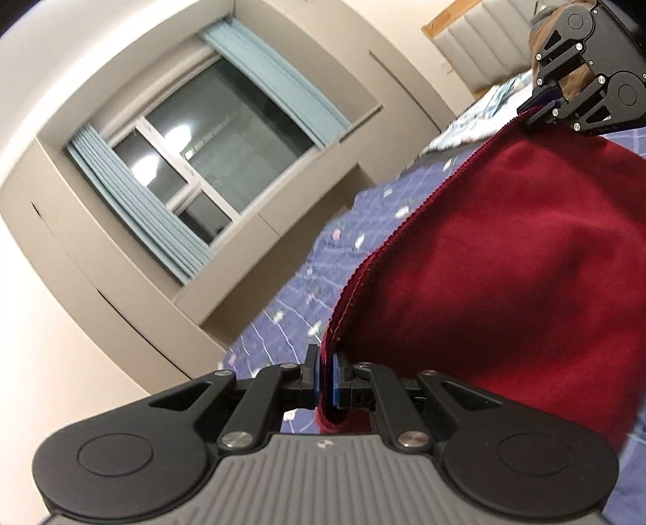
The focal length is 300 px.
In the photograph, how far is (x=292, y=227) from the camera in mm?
1755

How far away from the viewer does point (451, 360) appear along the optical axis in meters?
0.156

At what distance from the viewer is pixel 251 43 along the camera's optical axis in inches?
72.51

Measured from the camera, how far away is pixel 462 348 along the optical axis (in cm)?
15.6

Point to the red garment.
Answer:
(505,274)

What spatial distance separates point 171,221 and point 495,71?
7.367ft

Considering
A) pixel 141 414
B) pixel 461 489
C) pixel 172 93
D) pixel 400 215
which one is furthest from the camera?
pixel 172 93

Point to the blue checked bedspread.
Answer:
(323,251)

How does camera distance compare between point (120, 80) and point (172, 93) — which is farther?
point (172, 93)

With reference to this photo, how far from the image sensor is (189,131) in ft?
6.790

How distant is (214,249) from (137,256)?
556 mm

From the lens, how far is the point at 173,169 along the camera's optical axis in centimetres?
200.9

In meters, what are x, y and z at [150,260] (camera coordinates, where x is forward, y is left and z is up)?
(1.761, 1.172, 0.133)

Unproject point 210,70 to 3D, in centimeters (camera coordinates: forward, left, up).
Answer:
(202.8, 102.2, 185.4)

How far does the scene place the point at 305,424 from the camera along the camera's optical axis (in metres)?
0.428

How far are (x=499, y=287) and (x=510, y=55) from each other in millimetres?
1698

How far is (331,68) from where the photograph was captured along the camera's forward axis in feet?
5.783

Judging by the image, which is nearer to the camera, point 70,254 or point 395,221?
point 395,221

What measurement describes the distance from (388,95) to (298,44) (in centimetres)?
78.7
